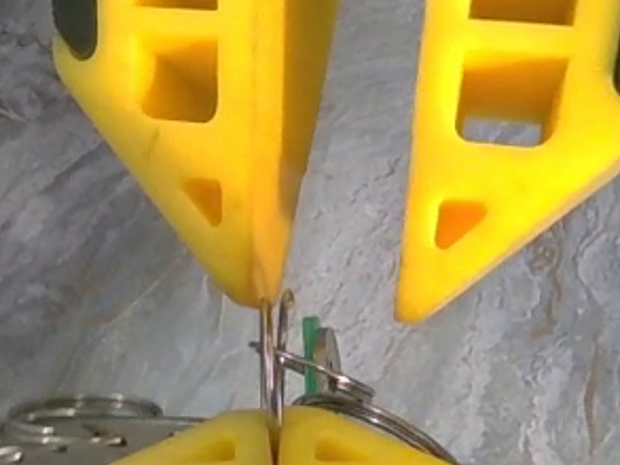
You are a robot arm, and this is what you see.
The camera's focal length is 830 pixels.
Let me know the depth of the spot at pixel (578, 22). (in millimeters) 84
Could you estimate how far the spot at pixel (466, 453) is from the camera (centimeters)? 26.6
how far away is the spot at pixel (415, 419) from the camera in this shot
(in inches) 10.8
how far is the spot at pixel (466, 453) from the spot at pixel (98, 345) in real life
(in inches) 5.2
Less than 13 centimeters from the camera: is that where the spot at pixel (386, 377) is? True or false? false
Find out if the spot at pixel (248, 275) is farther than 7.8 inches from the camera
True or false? false
